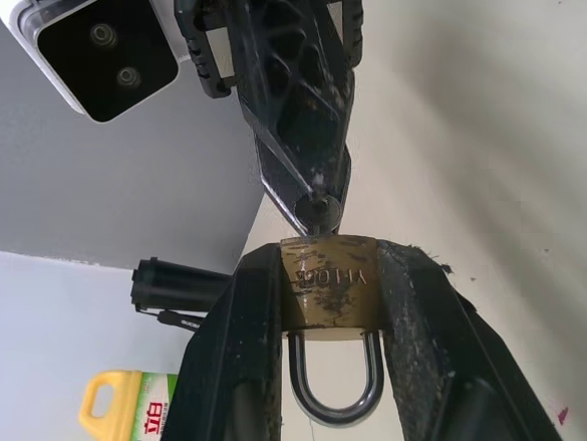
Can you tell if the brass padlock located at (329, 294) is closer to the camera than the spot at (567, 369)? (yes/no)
yes

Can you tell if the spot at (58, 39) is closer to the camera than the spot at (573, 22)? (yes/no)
yes

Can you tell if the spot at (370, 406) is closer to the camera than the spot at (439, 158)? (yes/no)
yes

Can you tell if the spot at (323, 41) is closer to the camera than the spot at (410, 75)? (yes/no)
yes

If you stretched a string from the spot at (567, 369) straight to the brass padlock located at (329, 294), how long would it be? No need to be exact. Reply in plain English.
The real-world distance between the spot at (567, 369) and the brass padlock located at (329, 294) is approximately 5 inches.

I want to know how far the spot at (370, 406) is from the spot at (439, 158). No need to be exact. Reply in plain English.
The spot at (370, 406) and the spot at (439, 158) sit about 8 inches from each other.

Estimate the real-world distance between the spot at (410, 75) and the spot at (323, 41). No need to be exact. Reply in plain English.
Between the spot at (410, 75) and the spot at (323, 41), the distance is 9 inches.

